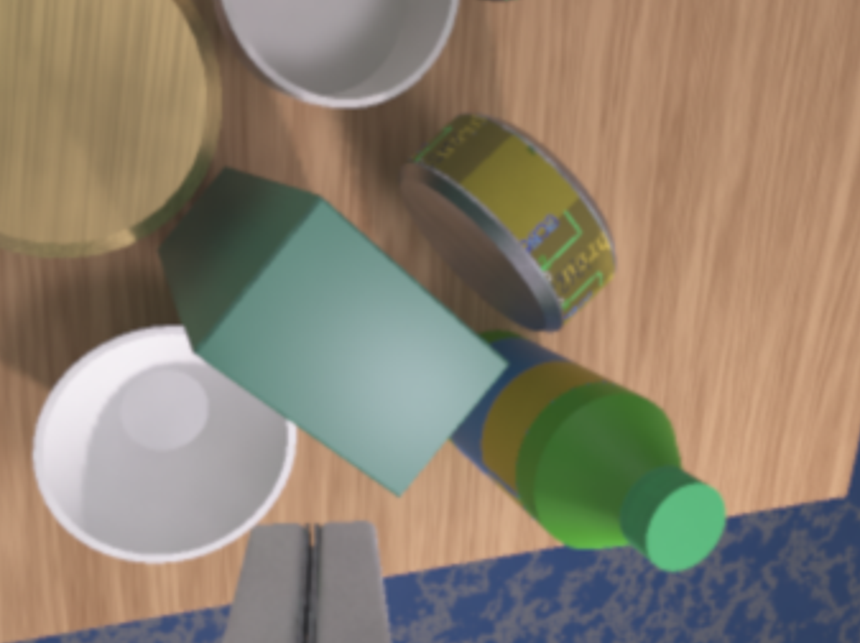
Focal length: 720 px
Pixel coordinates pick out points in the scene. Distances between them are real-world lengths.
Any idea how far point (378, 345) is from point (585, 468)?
Roughly 115 mm

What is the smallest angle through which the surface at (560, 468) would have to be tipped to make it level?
Roughly 56°

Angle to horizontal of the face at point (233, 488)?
Roughly 58°

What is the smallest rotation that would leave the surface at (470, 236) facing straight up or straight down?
Roughly 89°

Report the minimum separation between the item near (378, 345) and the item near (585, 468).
Roughly 68 mm

